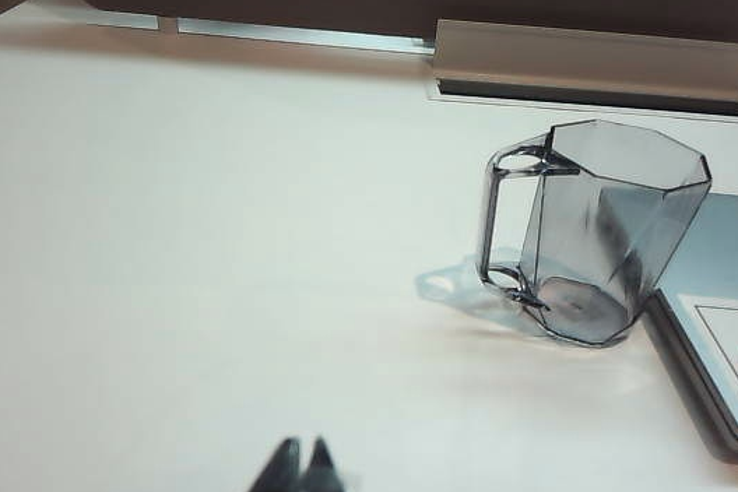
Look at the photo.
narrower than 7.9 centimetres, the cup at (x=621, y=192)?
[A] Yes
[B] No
[B] No
